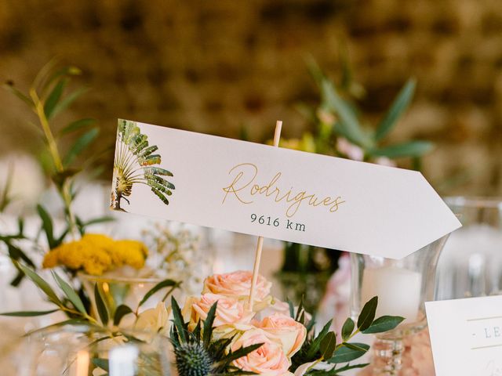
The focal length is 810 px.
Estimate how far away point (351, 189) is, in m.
0.49
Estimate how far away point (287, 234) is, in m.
0.50
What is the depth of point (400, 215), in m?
0.50
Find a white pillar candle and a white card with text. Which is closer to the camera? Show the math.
White pillar candle: pixel (393, 291), depth ≈ 55.7 cm
White card with text: pixel (274, 193), depth ≈ 49.8 cm
Depths: 49.8 < 55.7
Closer: white card with text
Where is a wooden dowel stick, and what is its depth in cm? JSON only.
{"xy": [260, 239], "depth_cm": 50.4}
